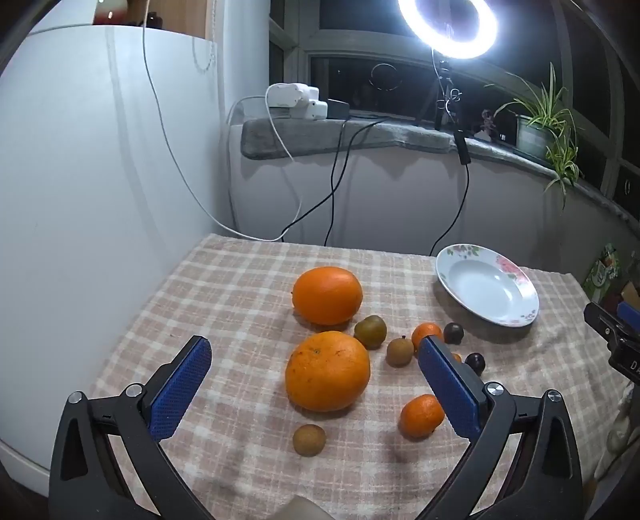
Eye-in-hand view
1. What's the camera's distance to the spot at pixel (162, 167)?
292 mm
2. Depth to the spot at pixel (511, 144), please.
818 mm
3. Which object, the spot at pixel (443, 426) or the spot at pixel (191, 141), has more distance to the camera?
the spot at pixel (191, 141)
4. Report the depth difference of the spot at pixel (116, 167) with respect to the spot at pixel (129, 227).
-43 mm
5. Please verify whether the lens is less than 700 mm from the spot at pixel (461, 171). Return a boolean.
true
